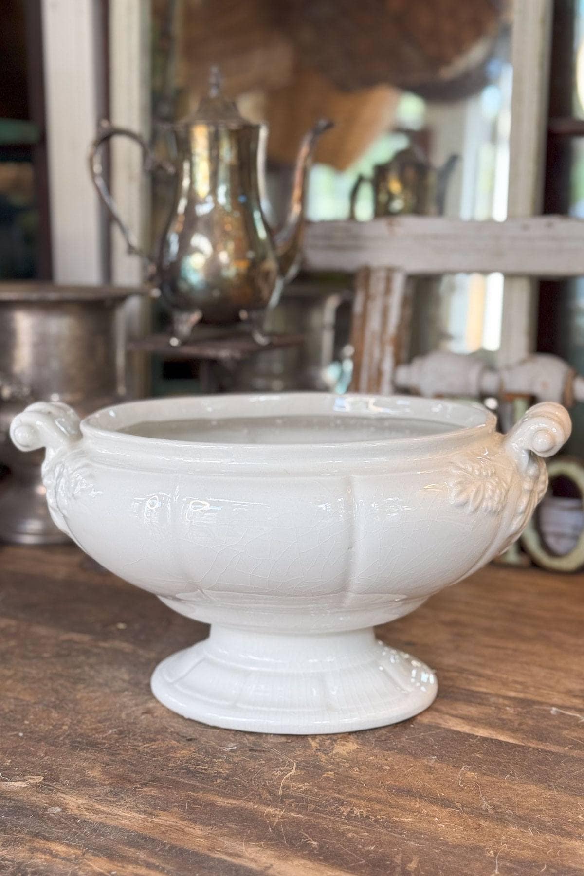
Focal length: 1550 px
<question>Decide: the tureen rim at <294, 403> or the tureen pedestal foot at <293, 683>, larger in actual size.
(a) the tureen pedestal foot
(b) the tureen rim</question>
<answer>(b) the tureen rim</answer>
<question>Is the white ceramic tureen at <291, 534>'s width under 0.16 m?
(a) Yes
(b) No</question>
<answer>(b) No</answer>
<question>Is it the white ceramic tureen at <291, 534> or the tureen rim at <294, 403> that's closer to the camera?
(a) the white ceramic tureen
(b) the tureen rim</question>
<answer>(a) the white ceramic tureen</answer>
